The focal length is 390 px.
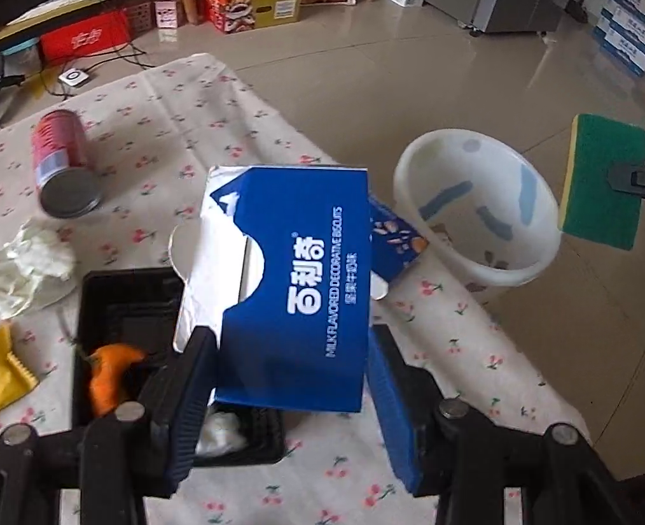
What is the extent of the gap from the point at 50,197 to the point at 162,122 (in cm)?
13.2

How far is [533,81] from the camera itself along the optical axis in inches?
48.44

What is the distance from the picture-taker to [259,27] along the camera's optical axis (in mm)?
1065

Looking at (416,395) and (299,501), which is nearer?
(416,395)

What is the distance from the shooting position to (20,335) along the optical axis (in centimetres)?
20.5

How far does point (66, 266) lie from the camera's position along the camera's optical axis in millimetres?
190

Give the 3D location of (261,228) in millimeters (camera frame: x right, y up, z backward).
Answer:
(-21, 12, -137)

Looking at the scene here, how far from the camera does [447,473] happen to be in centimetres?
6.9

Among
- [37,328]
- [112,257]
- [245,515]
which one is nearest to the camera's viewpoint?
[245,515]

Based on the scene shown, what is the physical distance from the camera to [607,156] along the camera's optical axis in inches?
8.13

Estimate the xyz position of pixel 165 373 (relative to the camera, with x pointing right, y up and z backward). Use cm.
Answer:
(-4.0, -2.9, -9.3)

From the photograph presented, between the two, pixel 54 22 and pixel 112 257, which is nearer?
pixel 112 257

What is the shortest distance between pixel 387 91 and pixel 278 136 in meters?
0.74

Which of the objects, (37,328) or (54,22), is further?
(54,22)

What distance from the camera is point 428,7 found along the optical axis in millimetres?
1442

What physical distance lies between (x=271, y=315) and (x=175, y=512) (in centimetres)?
14.7

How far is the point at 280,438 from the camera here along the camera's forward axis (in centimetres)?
17.9

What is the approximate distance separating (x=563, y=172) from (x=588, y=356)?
54.6 centimetres

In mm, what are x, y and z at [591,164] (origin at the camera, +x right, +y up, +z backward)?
(183, 61, -212)

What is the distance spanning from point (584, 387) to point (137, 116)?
0.83 m

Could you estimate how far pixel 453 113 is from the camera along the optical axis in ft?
3.19

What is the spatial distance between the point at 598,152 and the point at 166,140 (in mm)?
341

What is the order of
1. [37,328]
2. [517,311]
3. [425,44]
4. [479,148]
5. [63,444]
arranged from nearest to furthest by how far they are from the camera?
[63,444] < [37,328] < [479,148] < [517,311] < [425,44]
